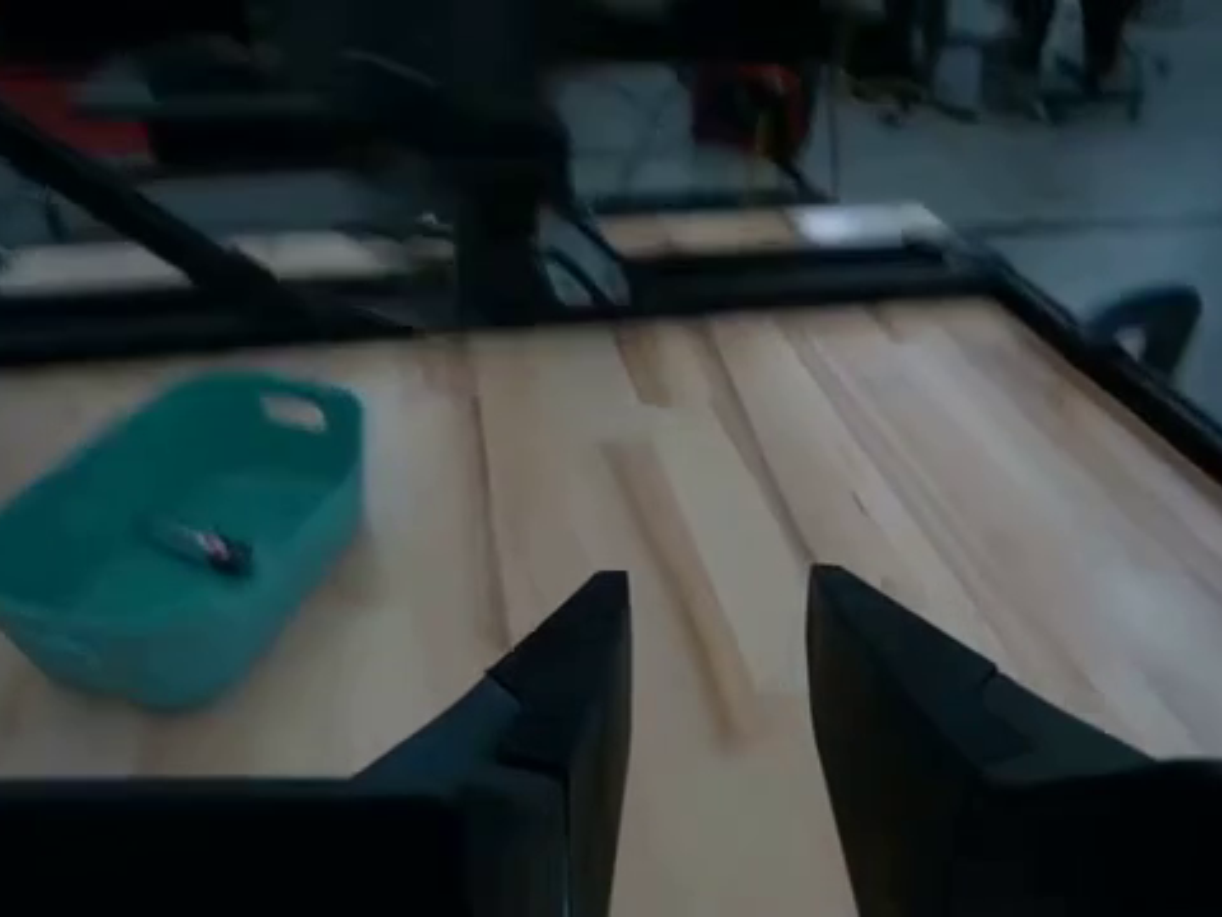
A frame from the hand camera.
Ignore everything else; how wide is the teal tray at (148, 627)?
0.155 meters

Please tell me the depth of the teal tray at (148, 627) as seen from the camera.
0.273 meters

